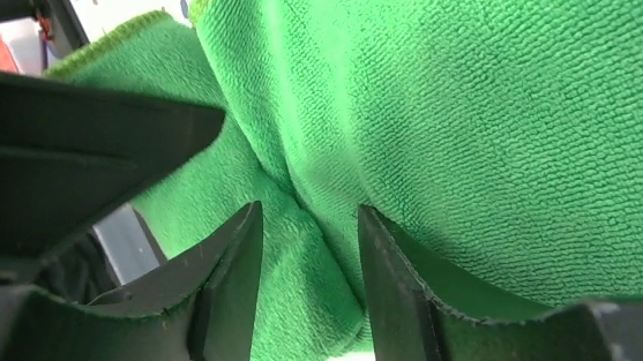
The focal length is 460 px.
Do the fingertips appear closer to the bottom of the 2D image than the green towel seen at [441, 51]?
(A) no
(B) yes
(B)

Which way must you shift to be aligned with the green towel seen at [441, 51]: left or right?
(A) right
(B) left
(A)

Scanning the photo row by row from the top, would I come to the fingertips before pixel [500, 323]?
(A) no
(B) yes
(B)

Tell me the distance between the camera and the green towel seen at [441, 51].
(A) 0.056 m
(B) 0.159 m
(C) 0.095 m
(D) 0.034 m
(C)

